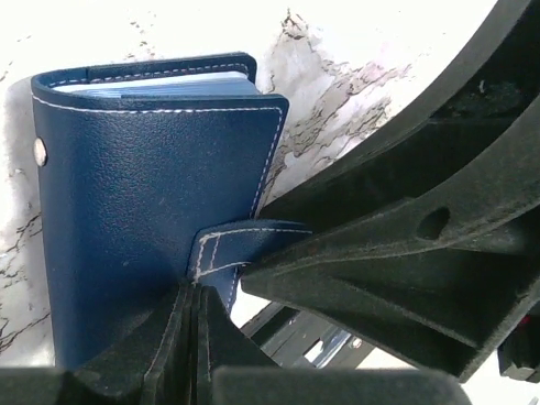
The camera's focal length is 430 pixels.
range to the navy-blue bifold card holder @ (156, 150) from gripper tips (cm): 5.9
